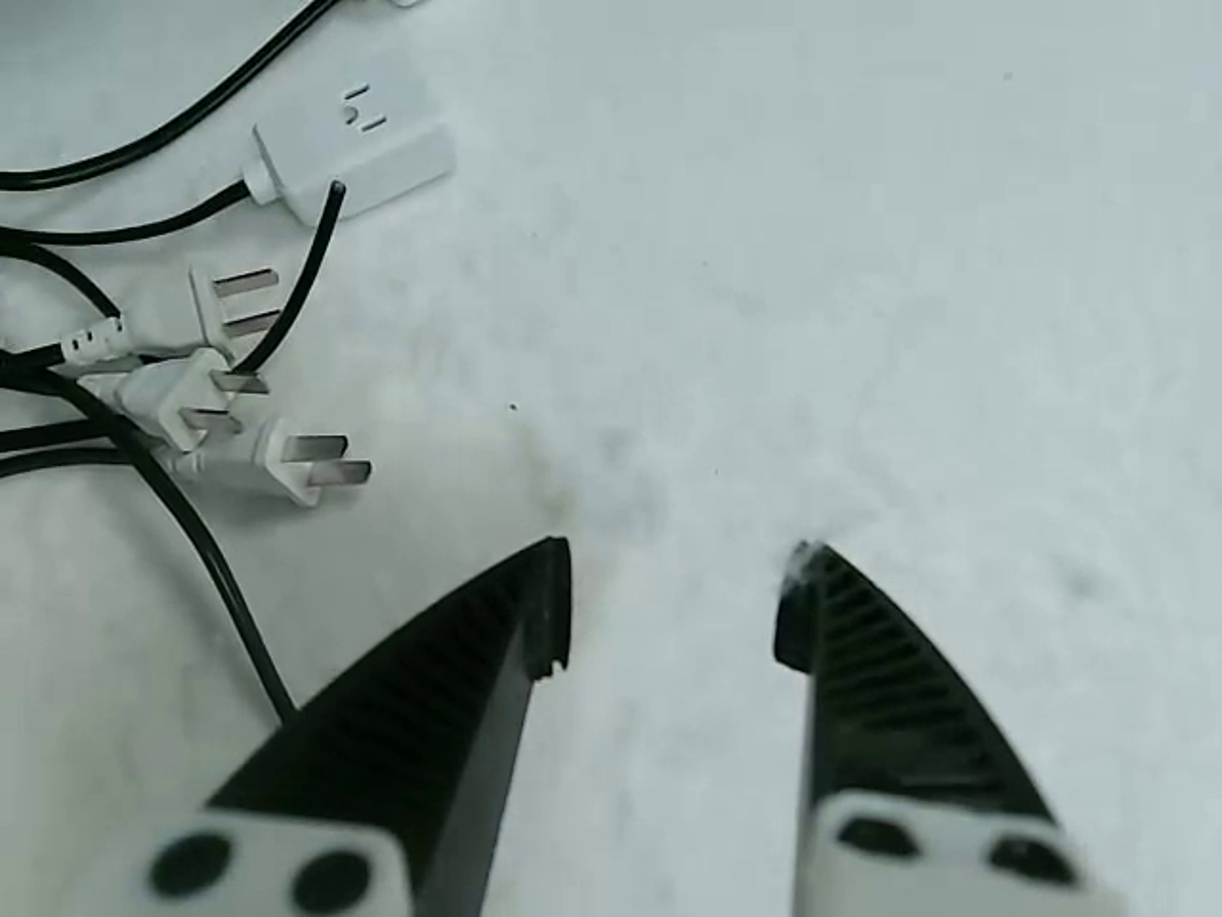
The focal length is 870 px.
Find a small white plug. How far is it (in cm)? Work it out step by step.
Pixel: (273, 459)
Edge pixels: (205, 443), (367, 478)
Apparent span = √((367 − 205)² + (478 − 443)²) = 166 px
Real span ≈ 3.9 cm
Depth = focal length × real span / apparent span = 870 × 3.9 / 166 = 20.4 cm
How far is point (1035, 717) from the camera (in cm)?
19.0
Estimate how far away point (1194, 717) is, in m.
0.19
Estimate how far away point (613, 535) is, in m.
0.21
